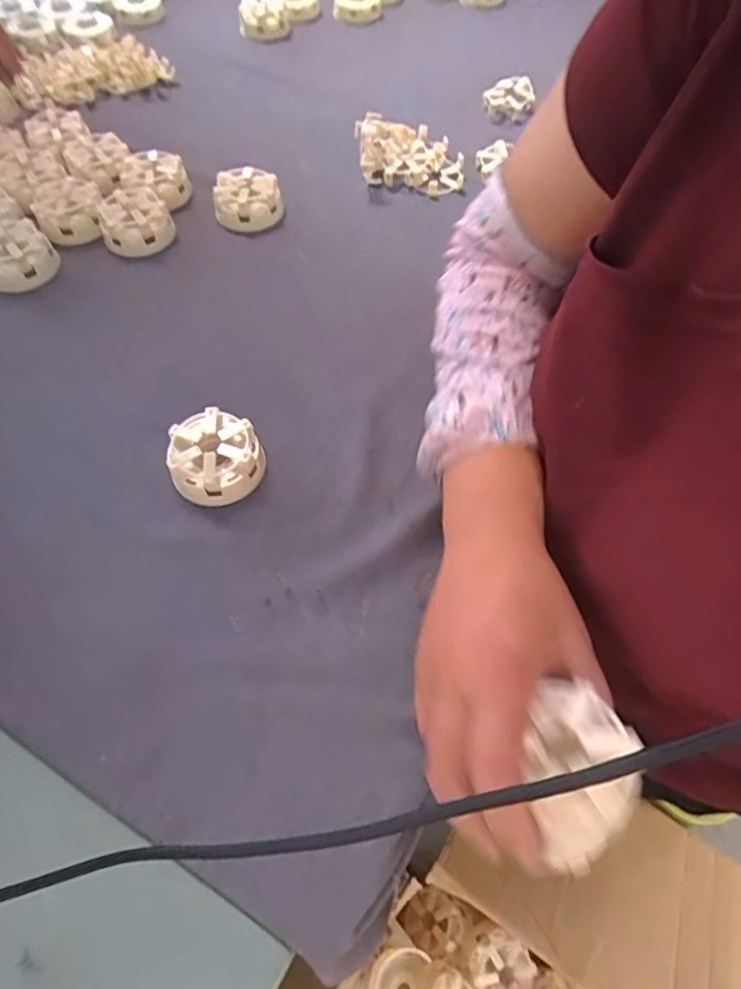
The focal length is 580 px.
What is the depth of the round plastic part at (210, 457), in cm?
42.4
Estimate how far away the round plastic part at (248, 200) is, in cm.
59.0
